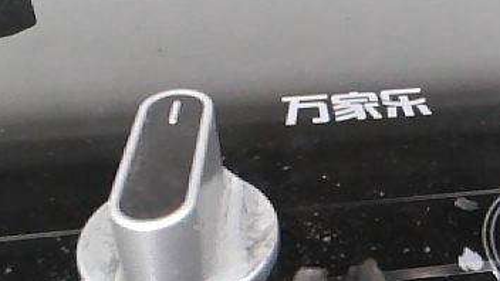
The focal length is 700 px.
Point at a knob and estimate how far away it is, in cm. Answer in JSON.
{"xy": [176, 249], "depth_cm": 12.9}
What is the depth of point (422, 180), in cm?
20.4
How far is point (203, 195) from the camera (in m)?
0.137
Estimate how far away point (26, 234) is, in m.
0.186
